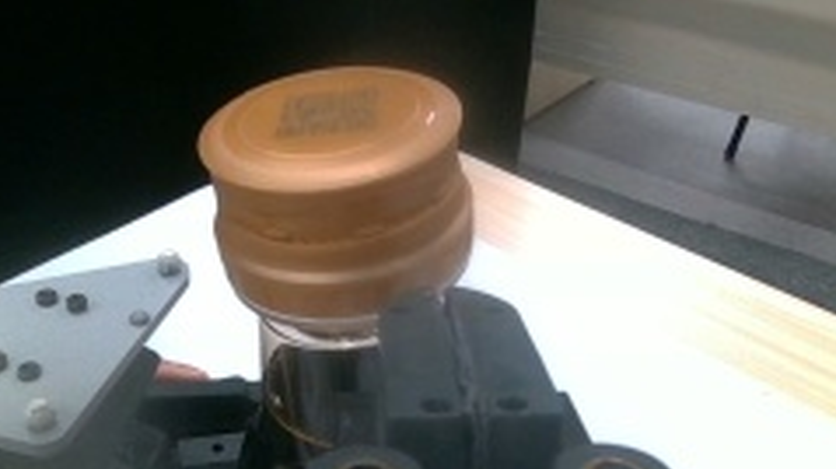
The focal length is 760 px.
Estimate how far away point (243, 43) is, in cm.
113.9
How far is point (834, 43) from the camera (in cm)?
126.4
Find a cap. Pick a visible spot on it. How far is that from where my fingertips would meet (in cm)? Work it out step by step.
Where the fingertips would meet: pixel (433, 348), depth ≈ 11.2 cm
Cap: pixel (334, 173), depth ≈ 11.0 cm
Forward = object depth − fingertip depth = 11.0 − 11.2 = -0.2 cm
Right of the fingertips ≈ -1.4 cm
Down from the fingertips ≈ -2.5 cm
Straight-line distance = √(forward² + right² + down²) = √((-0.2)² + (-1.4)² + (-2.5)²) = 2.9 cm
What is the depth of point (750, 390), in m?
0.379
